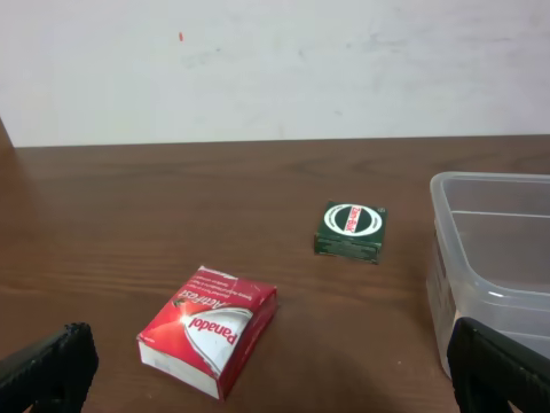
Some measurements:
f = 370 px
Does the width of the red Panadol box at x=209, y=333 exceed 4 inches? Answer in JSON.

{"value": false}

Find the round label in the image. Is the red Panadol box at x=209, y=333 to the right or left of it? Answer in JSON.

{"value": "left"}

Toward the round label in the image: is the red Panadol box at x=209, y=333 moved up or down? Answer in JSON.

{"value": "up"}

